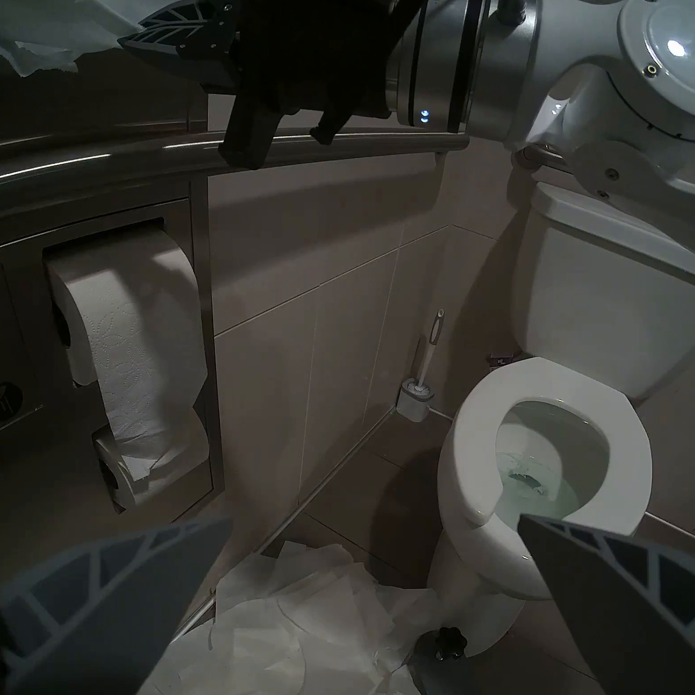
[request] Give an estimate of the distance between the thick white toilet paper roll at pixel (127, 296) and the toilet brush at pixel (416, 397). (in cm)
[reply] About 110.0 centimeters apart.
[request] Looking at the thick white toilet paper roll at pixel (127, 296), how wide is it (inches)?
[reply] 5.0 inches or so.
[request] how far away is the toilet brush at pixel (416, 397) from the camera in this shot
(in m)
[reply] Roughly 1.395 meters.
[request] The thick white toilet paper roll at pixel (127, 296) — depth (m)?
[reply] About 0.357 meters.
